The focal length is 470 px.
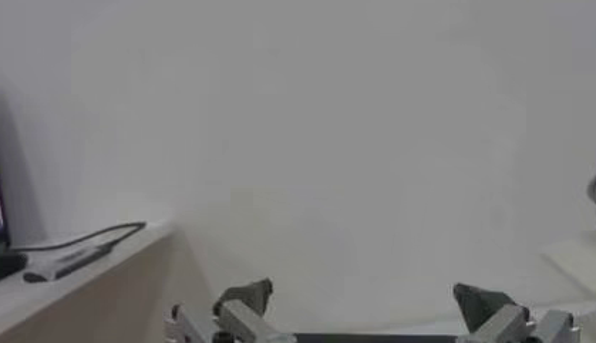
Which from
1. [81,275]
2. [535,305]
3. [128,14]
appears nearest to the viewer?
[81,275]

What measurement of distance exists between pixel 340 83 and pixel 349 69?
22 mm

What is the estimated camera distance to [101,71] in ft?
2.298

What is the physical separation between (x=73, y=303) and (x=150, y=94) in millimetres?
344

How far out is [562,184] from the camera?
22.74 inches

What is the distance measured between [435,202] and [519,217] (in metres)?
0.112

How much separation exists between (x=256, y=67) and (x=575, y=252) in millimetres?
479

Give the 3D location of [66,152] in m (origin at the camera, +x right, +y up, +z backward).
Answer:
(-0.339, 0.027, -0.725)

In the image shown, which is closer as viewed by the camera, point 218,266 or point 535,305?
point 535,305

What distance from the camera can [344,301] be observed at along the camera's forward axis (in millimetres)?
658

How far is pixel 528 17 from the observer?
1.860ft

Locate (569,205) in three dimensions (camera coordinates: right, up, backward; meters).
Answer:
(0.356, -0.045, -0.578)

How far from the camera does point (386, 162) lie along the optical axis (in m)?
0.624

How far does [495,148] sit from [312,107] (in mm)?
250

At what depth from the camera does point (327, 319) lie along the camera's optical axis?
26.26 inches

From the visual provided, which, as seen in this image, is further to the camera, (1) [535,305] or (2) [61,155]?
(2) [61,155]

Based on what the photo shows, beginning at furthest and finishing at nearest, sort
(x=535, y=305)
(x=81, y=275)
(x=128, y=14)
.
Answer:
(x=128, y=14) > (x=535, y=305) > (x=81, y=275)

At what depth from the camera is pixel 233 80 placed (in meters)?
0.658

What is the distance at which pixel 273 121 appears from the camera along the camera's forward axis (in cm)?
65.1

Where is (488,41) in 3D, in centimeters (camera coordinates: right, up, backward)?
(24.5, 16.6, -58.0)

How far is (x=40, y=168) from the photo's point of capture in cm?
73.7

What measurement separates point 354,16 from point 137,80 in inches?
12.59
